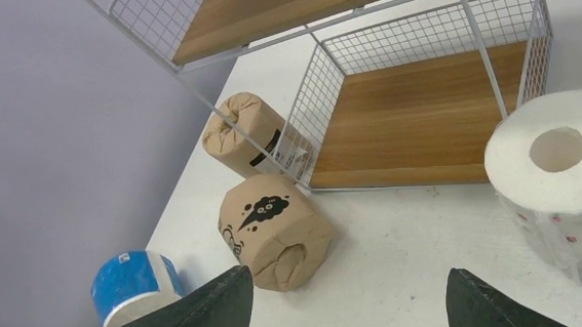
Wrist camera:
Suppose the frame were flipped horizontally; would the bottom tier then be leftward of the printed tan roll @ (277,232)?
yes
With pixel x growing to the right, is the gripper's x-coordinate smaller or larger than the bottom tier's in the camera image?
smaller
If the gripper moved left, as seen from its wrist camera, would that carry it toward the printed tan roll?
yes
